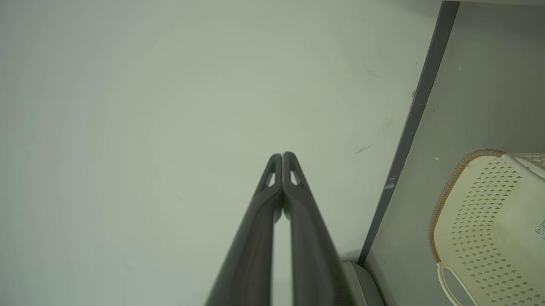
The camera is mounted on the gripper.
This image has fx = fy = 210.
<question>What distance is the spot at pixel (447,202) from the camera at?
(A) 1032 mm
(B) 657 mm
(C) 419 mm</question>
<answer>(C) 419 mm</answer>
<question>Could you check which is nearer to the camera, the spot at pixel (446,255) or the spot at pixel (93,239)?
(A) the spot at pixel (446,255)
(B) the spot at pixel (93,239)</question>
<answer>(A) the spot at pixel (446,255)</answer>
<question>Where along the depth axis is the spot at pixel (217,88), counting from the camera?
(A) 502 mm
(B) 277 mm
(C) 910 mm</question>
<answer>(A) 502 mm</answer>
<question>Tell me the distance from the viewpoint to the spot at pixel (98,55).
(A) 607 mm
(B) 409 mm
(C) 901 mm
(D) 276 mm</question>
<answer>(B) 409 mm</answer>
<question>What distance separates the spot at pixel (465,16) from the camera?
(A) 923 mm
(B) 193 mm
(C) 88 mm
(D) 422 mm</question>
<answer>(D) 422 mm</answer>
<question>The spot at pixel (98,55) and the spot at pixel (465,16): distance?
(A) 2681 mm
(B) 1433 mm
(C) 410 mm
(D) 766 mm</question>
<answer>(D) 766 mm</answer>
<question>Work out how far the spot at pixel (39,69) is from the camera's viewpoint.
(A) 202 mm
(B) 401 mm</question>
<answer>(B) 401 mm</answer>
